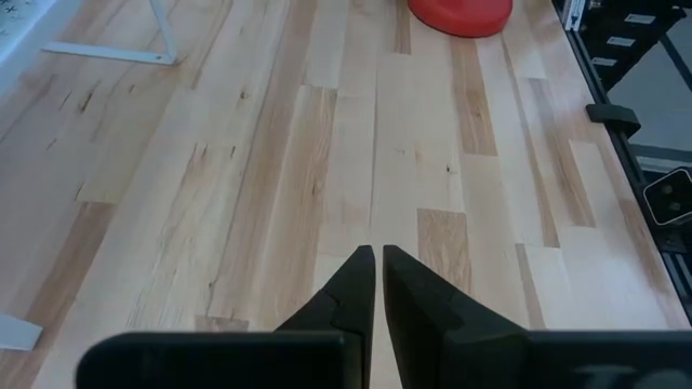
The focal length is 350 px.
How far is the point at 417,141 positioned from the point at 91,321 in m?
0.326

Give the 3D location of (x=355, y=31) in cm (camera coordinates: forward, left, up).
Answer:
(46.5, -0.9, 22.2)

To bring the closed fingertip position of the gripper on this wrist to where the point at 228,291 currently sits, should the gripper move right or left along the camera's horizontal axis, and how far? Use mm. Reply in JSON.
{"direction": "left", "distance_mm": 104}

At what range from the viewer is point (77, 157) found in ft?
1.065

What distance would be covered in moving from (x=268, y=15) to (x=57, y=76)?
0.253 metres

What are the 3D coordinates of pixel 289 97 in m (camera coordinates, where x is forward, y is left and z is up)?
(0.390, 0.066, 0.112)

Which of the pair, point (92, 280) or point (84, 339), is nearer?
point (84, 339)

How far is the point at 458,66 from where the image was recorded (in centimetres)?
44.7

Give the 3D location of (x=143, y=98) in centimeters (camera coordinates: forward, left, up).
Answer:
(36.8, 21.8, 10.6)

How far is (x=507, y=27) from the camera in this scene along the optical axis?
1.665 ft

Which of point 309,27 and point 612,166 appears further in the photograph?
point 309,27

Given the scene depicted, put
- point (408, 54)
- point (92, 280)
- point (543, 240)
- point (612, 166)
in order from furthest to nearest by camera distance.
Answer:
point (408, 54), point (612, 166), point (543, 240), point (92, 280)

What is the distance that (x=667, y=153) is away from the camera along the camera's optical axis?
167.6cm

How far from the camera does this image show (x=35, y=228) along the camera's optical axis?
11.25 inches

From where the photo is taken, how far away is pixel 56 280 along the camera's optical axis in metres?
0.266

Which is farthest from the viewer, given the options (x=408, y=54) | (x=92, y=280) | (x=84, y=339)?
(x=408, y=54)

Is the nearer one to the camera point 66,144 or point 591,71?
point 66,144

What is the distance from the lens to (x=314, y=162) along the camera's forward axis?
1.137 ft

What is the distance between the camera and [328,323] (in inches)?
2.38

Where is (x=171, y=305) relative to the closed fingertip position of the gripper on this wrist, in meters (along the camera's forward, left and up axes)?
(0.156, 0.145, -0.063)

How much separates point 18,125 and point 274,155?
24.8 cm

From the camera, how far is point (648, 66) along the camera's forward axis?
2.074m

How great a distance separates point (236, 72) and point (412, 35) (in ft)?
0.789

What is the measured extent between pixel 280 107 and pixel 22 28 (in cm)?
21.1

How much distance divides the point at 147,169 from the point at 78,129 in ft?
0.294

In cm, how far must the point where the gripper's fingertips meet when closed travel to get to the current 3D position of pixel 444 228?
22.6

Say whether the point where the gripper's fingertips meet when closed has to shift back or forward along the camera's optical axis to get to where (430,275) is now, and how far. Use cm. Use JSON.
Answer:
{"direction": "back", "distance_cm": 2.7}
